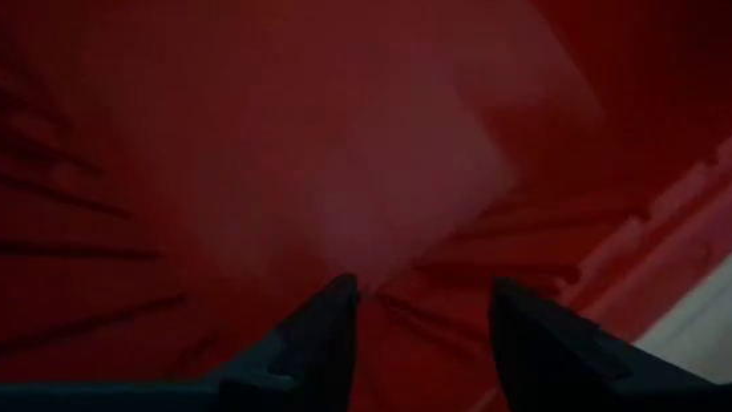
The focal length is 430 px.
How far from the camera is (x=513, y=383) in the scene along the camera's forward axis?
8.6 cm

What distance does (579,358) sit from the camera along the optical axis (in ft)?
0.207

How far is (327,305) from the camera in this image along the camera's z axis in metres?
0.085

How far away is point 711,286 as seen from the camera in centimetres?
31.7

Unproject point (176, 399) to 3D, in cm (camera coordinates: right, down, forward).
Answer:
(-1.5, 1.6, 3.5)

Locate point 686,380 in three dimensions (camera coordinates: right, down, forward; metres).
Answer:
(0.045, 0.024, 0.056)

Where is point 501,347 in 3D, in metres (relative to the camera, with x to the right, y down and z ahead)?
(0.030, 0.031, 0.092)

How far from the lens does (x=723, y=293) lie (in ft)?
1.035

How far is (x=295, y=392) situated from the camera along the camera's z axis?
54mm

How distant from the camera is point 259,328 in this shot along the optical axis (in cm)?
21.3

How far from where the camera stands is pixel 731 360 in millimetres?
300

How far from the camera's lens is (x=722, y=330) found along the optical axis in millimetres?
307
